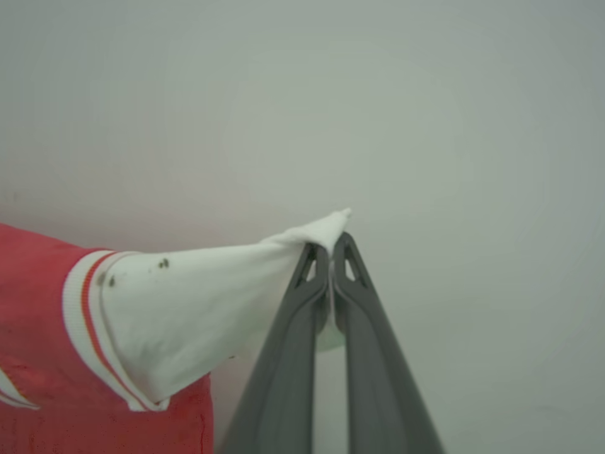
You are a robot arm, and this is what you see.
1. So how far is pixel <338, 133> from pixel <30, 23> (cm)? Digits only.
25.2
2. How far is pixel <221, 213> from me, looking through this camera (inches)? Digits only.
10.6
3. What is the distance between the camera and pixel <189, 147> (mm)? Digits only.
252
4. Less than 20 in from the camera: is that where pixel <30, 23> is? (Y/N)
Y
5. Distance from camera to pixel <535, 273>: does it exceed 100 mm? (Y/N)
Y
